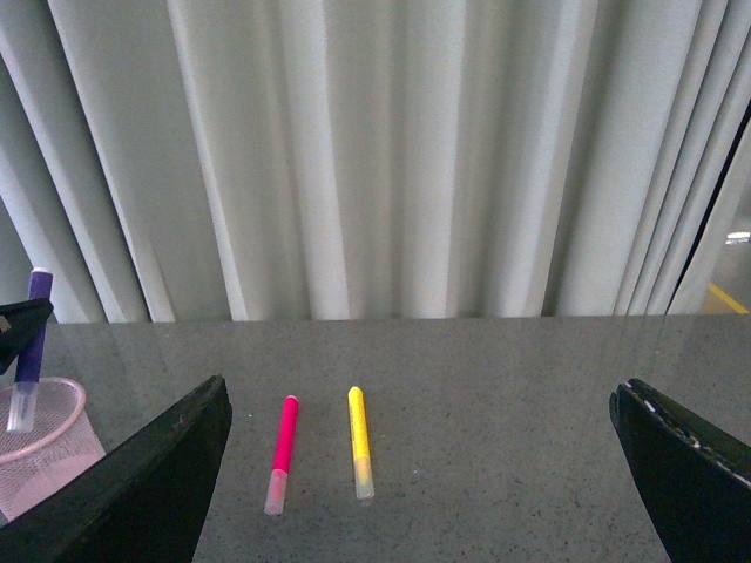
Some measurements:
### To shift a zoomed-in viewing window from the purple pen seen at <40, 280> over to the pink pen seen at <279, 469>, would the window move left or right?
[A] right
[B] left
[A] right

### If something is placed just left of the pink pen seen at <279, 469> in the picture, is it on the side of the pink pen seen at <279, 469> that faces the purple pen seen at <40, 280>?
[A] yes
[B] no
[A] yes

### Would the purple pen seen at <40, 280> have a bigger row number than the pink pen seen at <279, 469> in an image array where row 0 is the top?
[A] yes
[B] no
[B] no

